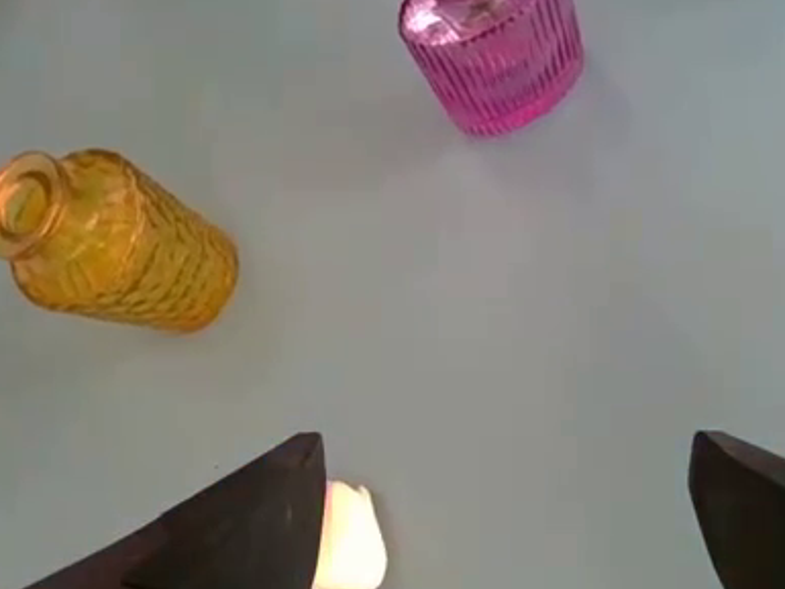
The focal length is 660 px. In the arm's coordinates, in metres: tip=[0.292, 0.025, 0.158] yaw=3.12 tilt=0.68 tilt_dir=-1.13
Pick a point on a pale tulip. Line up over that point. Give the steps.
Pale tulip: pixel (345, 541)
Spot straight below the gripper: (627, 486)
Error right in the image ~ -0.113 m
Error up in the image ~ -0.022 m
Image right, in the arm's axes = (cos(yaw), sin(yaw)) = (cos(3.12), sin(3.12)) = (-1.000, 0.022)
Image up, in the arm's axes = (-sin(yaw), cos(yaw)) = (-0.022, -1.000)
Move = error right * image right + error up * image up = -0.113 * (-1.000, 0.022) + (-0.022) * (-0.022, -1.000) = (0.113, 0.020) m
Goal = tip + move = (0.292, 0.025) + (0.113, 0.020) = (0.405, 0.045) m
Length of the move = sqrt(0.113**2 + 0.020**2) = 0.115 m
Lined up before moving (within 0.02 m)? 0.115 >= 0.02, so no
